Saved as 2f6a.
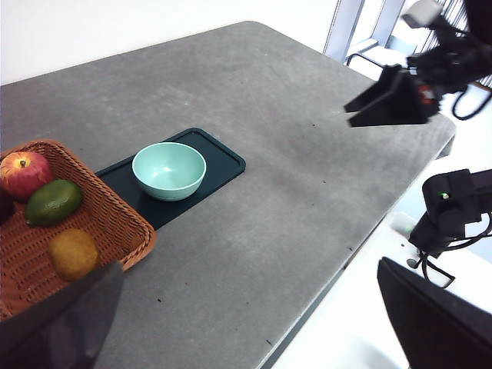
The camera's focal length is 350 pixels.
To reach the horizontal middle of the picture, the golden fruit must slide right.
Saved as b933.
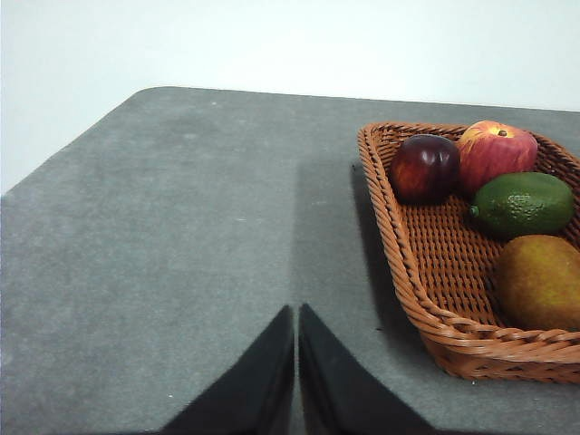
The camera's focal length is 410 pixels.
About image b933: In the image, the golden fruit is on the right.
